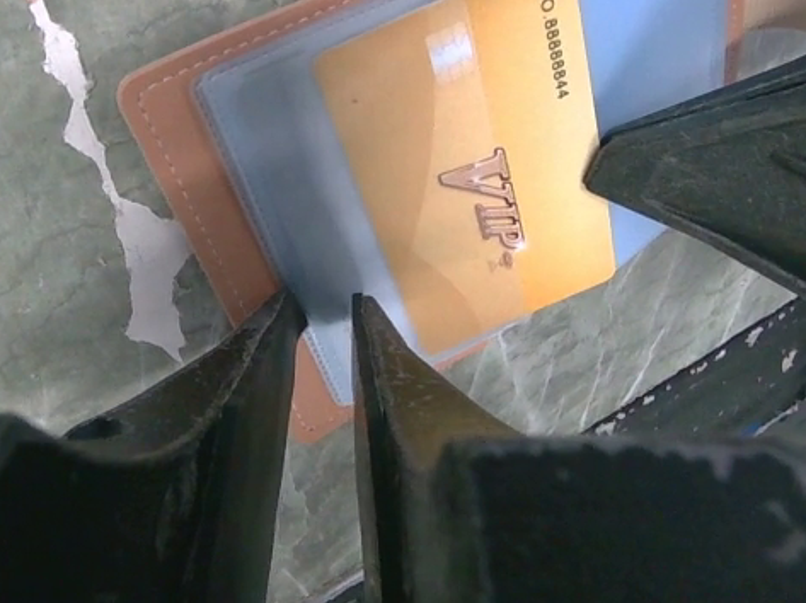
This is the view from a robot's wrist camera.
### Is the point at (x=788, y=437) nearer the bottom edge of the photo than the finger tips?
Yes.

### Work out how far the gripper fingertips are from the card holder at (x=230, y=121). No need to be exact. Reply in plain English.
52 millimetres in a straight line.

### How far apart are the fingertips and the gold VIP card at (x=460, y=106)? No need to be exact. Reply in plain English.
The gap is 51 millimetres.

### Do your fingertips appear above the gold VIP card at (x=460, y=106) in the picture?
No.

